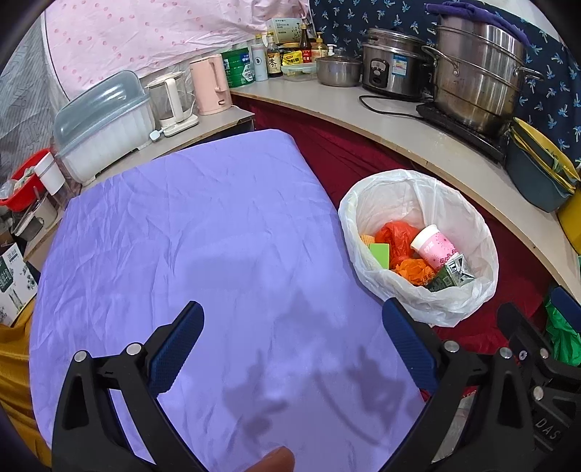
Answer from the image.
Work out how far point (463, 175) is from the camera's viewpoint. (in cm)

33 centimetres

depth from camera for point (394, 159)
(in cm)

44 centimetres

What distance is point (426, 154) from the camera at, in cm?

37 centimetres

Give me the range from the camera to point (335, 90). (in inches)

26 inches

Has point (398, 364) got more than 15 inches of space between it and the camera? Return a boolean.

False

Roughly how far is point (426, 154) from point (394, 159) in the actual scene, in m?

0.08 metres

